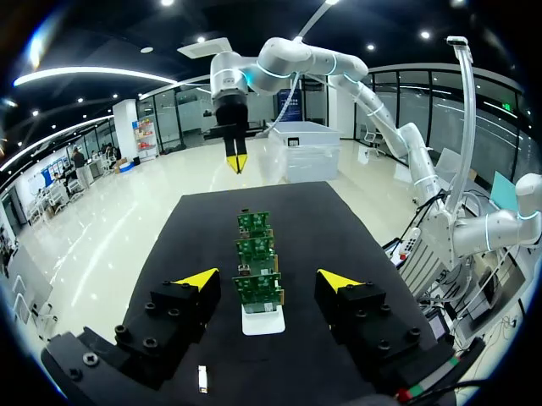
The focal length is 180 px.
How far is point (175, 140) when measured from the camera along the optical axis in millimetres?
4979

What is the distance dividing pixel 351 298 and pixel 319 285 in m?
0.039

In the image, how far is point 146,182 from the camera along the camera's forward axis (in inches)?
126.94

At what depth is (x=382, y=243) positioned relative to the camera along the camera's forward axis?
4.853 ft

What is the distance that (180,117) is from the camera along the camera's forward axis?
15.438 feet

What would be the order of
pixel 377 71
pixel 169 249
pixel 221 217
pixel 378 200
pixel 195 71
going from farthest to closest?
pixel 195 71 → pixel 377 71 → pixel 378 200 → pixel 221 217 → pixel 169 249

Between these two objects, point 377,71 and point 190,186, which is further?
point 377,71

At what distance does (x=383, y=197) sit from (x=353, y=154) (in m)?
2.241

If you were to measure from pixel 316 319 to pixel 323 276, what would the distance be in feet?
0.893

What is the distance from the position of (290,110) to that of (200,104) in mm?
2858

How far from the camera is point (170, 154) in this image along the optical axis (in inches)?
206.56

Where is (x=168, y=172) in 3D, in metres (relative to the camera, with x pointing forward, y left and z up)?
(3.577, 2.429, 0.763)

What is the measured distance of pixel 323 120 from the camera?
509.2 centimetres

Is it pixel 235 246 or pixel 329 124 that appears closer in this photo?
pixel 235 246

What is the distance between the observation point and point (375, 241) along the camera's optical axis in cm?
46.2

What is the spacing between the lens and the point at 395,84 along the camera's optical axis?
9.104 feet

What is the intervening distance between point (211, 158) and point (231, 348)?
4411 mm

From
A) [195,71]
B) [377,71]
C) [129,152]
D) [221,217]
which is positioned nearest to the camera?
[221,217]

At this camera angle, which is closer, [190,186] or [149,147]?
[190,186]

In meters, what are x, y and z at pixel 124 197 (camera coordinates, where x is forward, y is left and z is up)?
(2.676, 3.011, 0.169)

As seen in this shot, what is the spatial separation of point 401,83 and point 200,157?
553.0cm

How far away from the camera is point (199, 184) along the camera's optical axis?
282.2cm

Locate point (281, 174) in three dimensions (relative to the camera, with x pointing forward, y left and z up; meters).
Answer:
(2.641, -0.129, 0.467)
